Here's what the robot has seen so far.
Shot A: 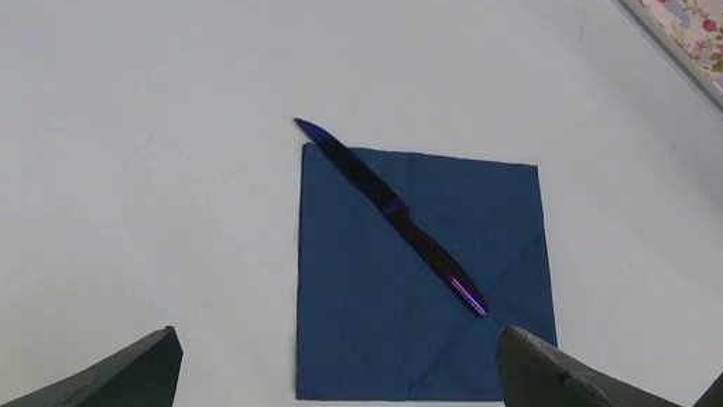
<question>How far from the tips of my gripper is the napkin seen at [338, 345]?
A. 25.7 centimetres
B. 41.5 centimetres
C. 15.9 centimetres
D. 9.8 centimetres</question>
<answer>A</answer>
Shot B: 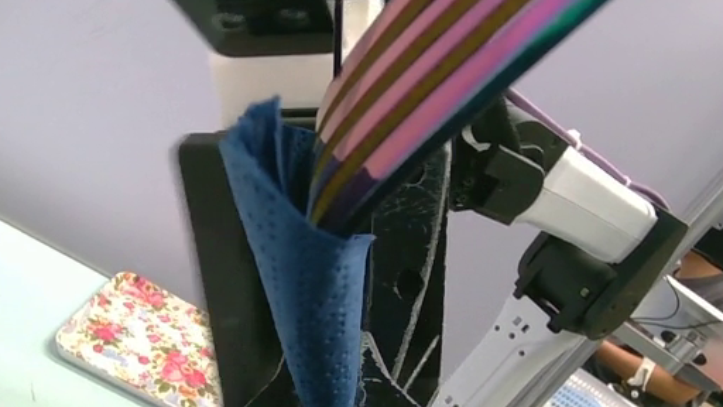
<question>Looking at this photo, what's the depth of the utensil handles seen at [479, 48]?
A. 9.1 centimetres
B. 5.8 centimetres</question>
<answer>B</answer>
